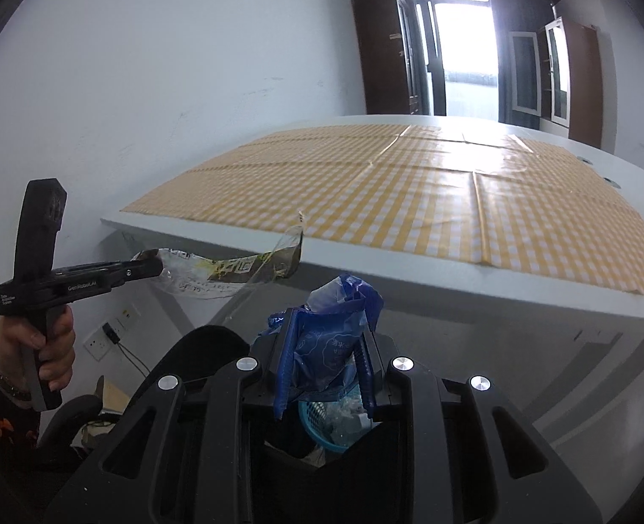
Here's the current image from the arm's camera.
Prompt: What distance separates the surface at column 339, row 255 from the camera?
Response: Around 24.7 centimeters

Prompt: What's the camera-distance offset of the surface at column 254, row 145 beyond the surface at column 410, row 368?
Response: Around 78.0 centimeters

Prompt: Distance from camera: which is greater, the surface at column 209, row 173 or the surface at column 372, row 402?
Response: The surface at column 209, row 173

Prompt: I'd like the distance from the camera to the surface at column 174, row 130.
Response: Around 75.9 centimeters

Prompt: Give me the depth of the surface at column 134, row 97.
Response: Around 57.0 centimeters

